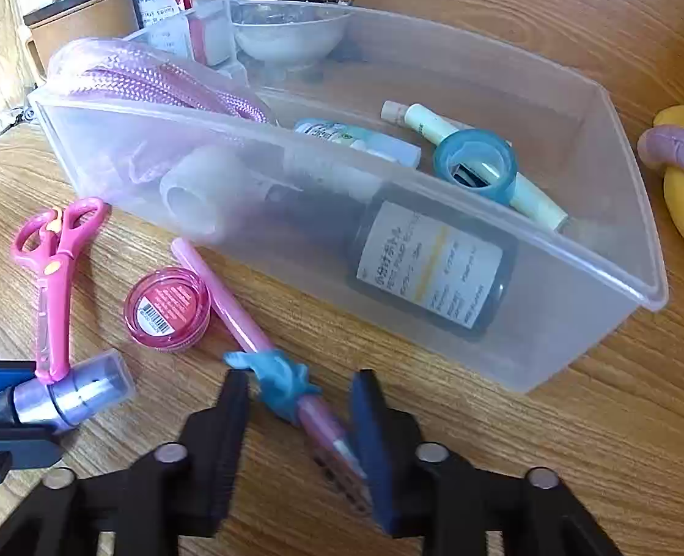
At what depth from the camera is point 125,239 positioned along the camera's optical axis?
167 mm

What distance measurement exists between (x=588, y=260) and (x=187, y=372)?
13.1 cm

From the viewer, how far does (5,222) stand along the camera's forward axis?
174 millimetres

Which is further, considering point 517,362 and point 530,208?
point 530,208

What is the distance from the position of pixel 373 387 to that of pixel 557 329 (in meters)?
0.056

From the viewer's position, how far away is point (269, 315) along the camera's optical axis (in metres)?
0.146

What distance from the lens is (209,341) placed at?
137 millimetres

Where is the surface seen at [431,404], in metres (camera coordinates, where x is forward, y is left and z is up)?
(0.126, -0.033, -0.044)

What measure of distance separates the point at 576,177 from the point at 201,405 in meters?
0.210

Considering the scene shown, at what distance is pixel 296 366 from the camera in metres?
0.125

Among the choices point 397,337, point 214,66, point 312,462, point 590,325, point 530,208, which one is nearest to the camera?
point 590,325

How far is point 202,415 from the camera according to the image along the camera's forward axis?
87mm

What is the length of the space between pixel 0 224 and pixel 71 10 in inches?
6.29

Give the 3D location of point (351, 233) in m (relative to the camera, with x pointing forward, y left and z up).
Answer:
(0.109, -0.003, 0.013)

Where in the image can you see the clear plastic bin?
(610,275)

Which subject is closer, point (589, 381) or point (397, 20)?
point (589, 381)

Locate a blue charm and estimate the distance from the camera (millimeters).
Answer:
(286, 379), 118 millimeters

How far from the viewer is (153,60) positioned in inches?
4.42

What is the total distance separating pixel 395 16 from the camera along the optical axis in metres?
0.179
